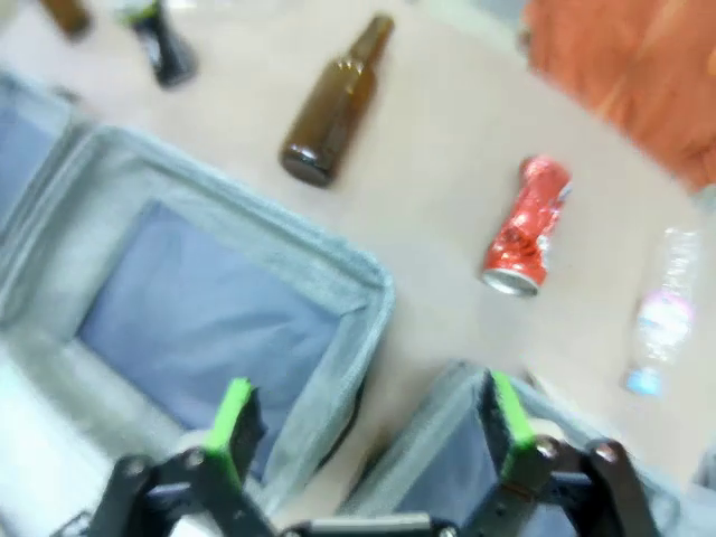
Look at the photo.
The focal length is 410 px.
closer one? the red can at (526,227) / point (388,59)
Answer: red can at (526,227)
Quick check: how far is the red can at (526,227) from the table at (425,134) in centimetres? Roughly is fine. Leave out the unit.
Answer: 13
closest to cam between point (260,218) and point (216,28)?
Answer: point (260,218)
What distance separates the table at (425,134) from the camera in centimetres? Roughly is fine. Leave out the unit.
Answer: 37
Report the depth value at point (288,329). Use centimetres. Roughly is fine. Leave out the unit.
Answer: 34
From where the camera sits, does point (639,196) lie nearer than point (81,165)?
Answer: no
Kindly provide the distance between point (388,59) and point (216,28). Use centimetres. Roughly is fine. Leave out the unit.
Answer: 21
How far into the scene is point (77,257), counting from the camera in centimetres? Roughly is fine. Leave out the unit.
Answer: 32
